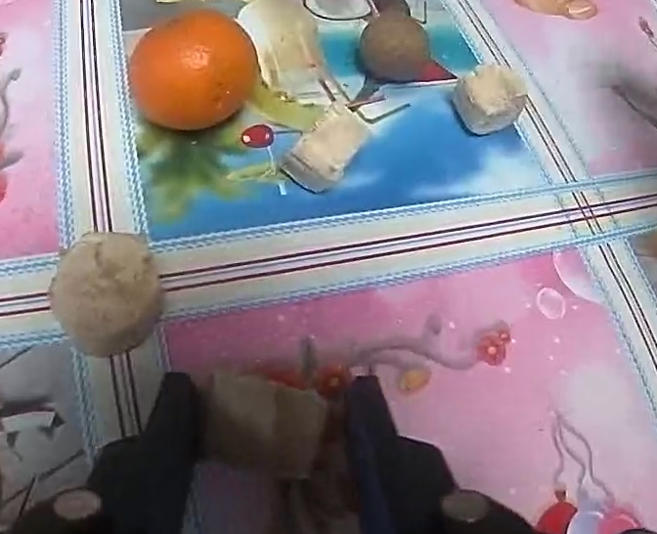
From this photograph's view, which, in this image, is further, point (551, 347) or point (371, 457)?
point (551, 347)

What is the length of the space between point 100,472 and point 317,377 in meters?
0.06

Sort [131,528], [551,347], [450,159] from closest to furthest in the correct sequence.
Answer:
[131,528]
[551,347]
[450,159]

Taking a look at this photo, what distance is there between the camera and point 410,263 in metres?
0.16

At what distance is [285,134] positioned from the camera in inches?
6.80

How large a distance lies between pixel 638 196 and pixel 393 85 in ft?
0.32

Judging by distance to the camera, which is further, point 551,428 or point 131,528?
point 551,428

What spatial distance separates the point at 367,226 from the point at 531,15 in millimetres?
144

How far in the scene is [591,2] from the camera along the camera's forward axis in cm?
25.6

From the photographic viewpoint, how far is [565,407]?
5.84 inches

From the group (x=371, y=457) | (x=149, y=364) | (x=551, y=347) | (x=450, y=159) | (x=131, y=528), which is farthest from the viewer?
(x=450, y=159)

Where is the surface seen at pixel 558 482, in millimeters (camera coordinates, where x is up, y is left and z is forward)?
(-54, -59, 137)

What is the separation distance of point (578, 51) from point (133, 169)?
0.19 meters

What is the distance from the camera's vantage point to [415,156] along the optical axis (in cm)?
17.9

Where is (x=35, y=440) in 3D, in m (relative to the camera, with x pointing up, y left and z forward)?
(-0.039, 0.063, 0.117)

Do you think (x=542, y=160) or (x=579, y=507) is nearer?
(x=579, y=507)

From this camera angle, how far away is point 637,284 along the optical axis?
174 millimetres

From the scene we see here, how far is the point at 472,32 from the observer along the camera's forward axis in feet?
0.71

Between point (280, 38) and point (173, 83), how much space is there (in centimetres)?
6.2

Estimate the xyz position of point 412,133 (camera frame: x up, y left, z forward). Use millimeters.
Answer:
(41, -26, 184)

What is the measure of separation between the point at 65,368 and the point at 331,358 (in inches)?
2.45

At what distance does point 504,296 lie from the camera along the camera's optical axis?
6.35 inches

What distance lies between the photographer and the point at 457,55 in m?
0.21
